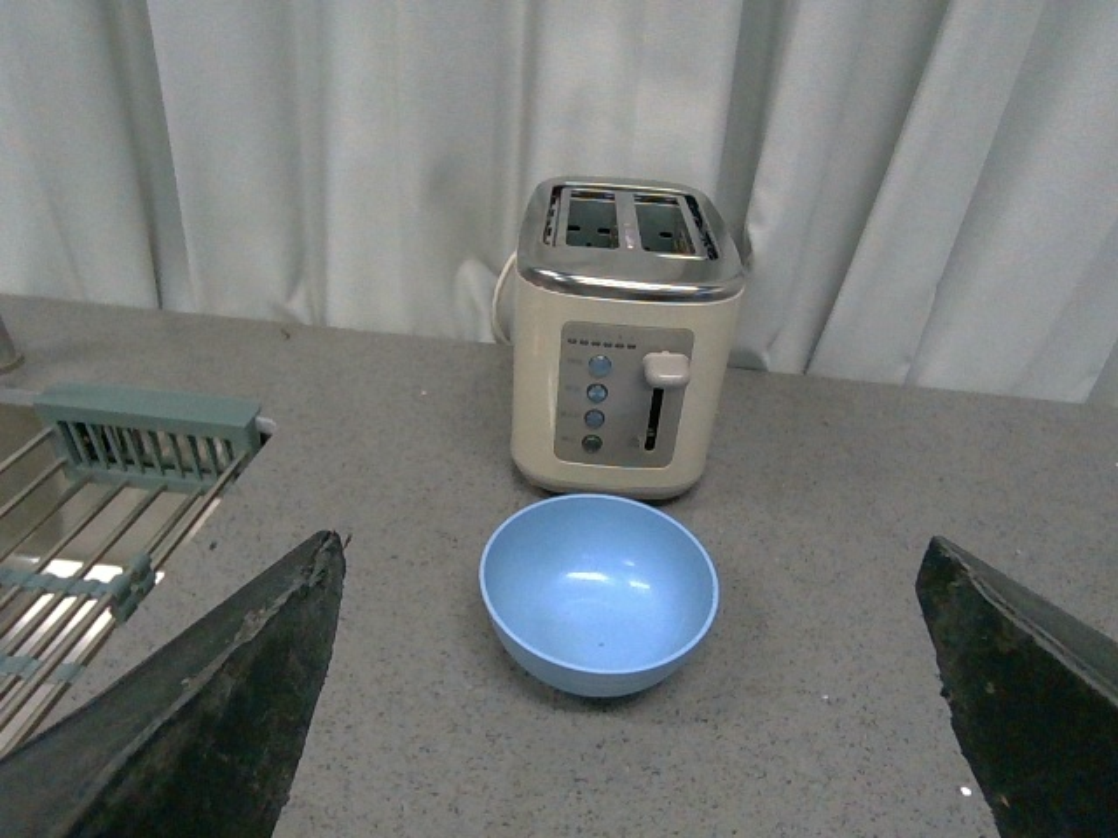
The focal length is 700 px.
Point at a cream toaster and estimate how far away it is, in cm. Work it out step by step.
Pixel: (631, 274)
Edge pixels: (513, 328), (729, 346)
Size in pixels = √((729 - 513)² + (346 - 328)²) = 217 px
True size ≈ 14.3 cm
Distance = focal length · true size / size in pixels = 700 · 14.3 / 217 = 46.1 cm
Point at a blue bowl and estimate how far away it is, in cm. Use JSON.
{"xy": [600, 589], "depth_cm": 45.1}
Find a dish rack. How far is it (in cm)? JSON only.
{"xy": [126, 470], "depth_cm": 63.0}
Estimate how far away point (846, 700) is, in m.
0.396
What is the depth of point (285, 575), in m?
0.086
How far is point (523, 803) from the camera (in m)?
0.337
